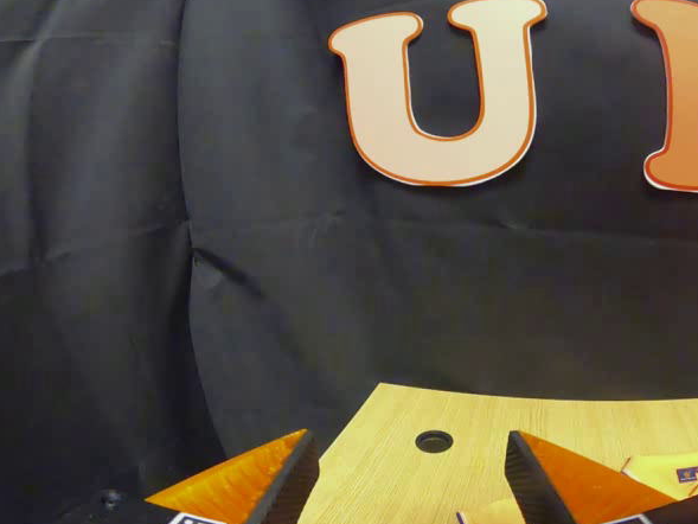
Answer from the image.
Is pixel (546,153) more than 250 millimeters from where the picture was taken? yes
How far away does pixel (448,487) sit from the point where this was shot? 398 millimeters
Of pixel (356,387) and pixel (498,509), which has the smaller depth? pixel (498,509)
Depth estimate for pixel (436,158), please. 510 millimeters
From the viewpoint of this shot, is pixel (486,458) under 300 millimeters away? no
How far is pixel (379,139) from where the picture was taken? 544 millimeters
